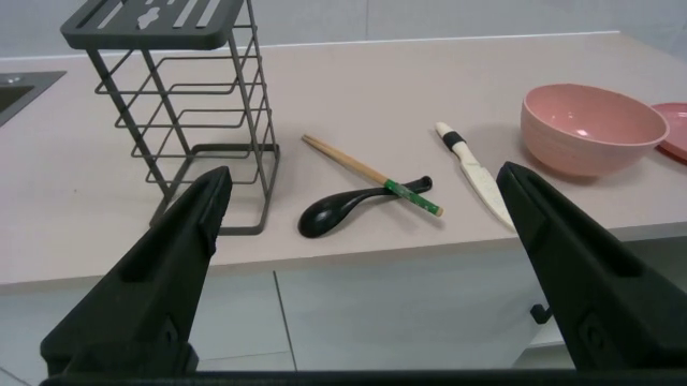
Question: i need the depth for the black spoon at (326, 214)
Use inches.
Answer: around 14.0 in

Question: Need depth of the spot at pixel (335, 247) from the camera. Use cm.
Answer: around 35.0 cm

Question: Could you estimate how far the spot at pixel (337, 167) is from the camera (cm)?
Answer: around 44.7 cm

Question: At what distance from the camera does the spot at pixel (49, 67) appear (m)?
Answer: around 0.725 m

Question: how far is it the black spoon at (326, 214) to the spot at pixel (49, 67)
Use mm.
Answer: around 753 mm

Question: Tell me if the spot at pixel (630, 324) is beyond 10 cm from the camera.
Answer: no

